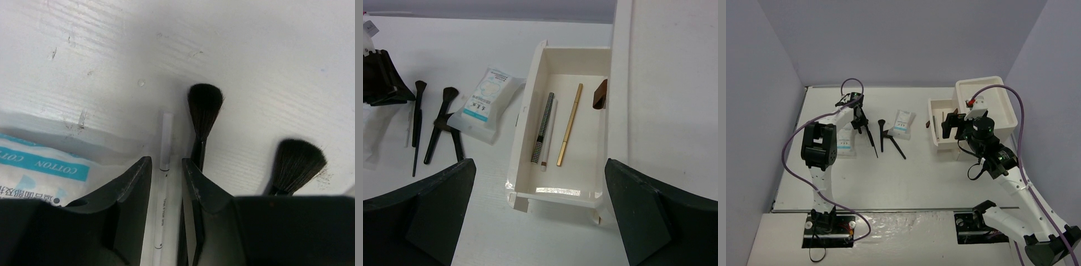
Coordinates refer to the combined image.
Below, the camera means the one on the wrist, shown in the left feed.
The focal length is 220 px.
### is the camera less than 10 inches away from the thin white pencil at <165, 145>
yep

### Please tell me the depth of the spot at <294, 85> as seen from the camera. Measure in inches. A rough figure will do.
6 inches

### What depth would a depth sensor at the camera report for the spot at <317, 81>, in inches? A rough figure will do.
6 inches

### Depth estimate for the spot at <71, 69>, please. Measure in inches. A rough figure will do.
5 inches

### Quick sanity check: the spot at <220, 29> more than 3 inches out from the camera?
yep

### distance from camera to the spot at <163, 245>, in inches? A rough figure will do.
7 inches

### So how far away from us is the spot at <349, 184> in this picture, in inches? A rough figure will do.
7 inches

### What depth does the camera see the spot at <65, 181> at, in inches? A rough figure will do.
5 inches

